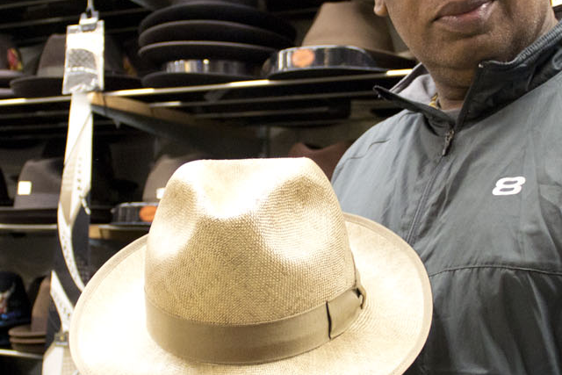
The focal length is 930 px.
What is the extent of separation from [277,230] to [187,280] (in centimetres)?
12

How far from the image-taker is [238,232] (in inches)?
41.0

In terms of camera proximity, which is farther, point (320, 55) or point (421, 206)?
point (320, 55)

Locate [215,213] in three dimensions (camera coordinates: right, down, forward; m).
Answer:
(-0.07, 0.03, 1.06)

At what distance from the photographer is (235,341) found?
3.38 ft

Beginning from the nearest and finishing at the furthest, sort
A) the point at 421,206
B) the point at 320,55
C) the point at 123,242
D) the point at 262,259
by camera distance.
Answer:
1. the point at 262,259
2. the point at 421,206
3. the point at 320,55
4. the point at 123,242

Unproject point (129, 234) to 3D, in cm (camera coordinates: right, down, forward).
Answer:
(-47, 15, 290)

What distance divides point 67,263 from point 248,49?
2.63 ft

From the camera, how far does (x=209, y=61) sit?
2.62 meters

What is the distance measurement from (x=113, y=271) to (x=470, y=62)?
570mm

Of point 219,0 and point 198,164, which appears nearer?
point 198,164

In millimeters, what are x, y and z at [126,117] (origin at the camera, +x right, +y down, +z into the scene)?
(-467, -211, 2798)

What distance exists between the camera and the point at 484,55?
4.11 feet

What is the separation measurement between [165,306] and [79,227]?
1.68m

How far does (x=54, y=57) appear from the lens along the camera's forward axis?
302 centimetres

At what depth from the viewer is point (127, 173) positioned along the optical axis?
3.51 metres

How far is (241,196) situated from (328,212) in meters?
0.11

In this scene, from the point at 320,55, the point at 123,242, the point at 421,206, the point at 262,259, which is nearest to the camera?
the point at 262,259

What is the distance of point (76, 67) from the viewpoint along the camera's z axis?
2.69m

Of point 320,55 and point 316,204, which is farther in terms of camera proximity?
point 320,55

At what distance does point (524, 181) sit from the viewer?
115cm

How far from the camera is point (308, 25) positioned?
317 centimetres

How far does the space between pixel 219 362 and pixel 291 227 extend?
0.17 m
